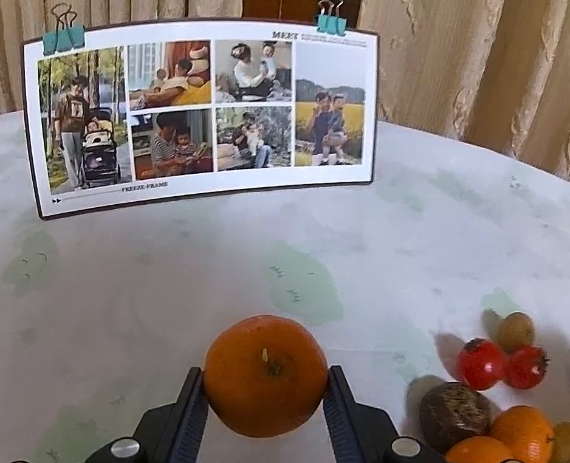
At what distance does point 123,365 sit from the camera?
0.169 m

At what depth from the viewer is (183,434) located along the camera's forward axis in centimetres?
7.6

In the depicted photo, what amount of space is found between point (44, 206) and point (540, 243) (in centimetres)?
45.7

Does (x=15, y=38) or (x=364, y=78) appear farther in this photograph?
(x=15, y=38)

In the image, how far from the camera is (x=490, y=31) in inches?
18.11

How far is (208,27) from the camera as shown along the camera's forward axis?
25.0 centimetres

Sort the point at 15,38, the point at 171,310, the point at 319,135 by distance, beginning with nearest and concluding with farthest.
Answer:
the point at 171,310, the point at 319,135, the point at 15,38

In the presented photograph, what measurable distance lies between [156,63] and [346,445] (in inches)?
10.55

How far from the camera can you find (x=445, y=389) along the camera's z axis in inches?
6.33

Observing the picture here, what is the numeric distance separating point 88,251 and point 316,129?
0.672 feet

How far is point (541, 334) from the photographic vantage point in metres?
0.223

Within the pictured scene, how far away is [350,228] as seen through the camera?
0.286m

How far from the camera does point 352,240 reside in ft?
0.903

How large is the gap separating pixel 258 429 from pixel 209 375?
2.2 centimetres

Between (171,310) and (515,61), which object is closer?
(171,310)

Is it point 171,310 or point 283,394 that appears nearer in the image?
point 283,394

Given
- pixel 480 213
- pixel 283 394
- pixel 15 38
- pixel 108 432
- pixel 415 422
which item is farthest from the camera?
pixel 15 38

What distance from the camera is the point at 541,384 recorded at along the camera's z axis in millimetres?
187

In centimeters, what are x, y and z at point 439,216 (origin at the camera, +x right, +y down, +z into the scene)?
(14.1, -1.7, 32.4)

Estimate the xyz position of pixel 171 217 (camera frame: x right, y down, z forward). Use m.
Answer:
(-0.085, -0.012, 0.271)

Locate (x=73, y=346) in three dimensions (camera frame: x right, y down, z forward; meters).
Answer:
(-0.114, 0.059, 0.171)

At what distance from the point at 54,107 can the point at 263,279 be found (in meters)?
0.200

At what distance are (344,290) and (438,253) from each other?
3.86 inches
